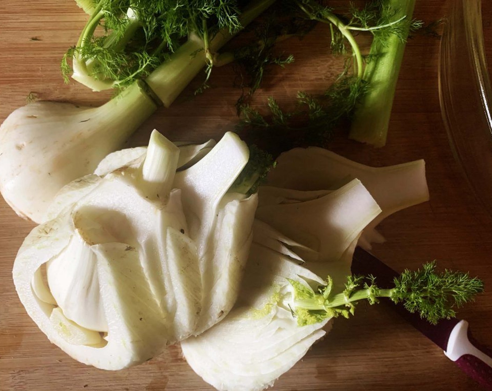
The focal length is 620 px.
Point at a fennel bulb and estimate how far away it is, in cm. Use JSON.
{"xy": [137, 255], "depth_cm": 34.2}
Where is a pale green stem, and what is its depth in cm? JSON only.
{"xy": [338, 300], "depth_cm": 33.4}
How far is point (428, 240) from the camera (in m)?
0.422
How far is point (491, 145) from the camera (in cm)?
41.4
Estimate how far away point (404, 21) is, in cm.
39.4
